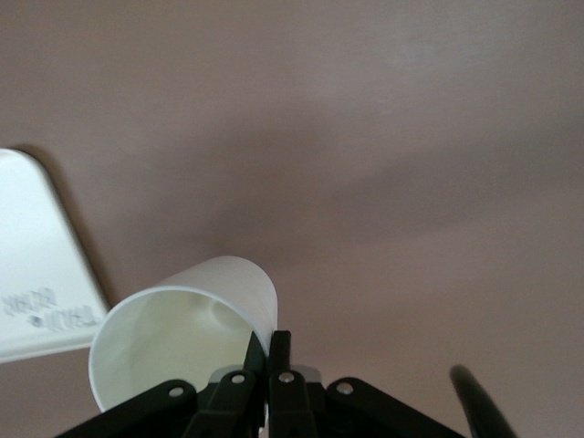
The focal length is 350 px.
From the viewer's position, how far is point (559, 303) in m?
0.336

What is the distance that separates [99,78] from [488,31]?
0.324m

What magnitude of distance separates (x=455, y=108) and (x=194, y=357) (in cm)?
27.0

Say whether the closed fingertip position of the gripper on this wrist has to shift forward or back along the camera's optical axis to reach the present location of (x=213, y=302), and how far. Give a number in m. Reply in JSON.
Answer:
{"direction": "forward", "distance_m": 0.065}

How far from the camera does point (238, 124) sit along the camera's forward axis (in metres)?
0.309

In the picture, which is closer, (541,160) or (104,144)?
(541,160)

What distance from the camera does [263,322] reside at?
153 mm

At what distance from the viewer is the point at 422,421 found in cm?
9.3

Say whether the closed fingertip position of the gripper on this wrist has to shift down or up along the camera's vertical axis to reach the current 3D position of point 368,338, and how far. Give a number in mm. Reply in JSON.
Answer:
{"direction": "down", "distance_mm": 63}

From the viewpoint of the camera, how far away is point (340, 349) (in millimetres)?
374

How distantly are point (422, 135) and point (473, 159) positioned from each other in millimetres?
49

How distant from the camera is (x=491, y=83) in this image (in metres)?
0.281

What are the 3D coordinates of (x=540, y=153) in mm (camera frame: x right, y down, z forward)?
(208, -56, 295)

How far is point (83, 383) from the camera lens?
16.61 inches

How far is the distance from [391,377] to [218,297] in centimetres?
30.6

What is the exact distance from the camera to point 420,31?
0.900 feet

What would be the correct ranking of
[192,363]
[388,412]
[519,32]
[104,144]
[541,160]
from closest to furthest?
[388,412]
[192,363]
[519,32]
[541,160]
[104,144]

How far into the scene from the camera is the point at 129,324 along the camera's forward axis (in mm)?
162

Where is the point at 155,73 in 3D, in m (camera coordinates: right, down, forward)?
(-0.119, -0.126, 0.301)

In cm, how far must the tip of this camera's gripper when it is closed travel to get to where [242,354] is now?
5.8

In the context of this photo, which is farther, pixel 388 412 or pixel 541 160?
pixel 541 160

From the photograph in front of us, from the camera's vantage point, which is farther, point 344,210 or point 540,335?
point 540,335

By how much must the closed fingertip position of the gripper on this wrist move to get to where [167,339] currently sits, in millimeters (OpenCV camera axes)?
(-57, 5, 25)

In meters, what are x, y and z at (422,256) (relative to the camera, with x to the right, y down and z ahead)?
(0.121, 0.034, 0.333)

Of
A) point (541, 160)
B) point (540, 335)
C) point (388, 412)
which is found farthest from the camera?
point (540, 335)

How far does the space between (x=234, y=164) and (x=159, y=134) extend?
7.3 cm

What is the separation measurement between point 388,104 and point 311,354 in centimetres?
26.3
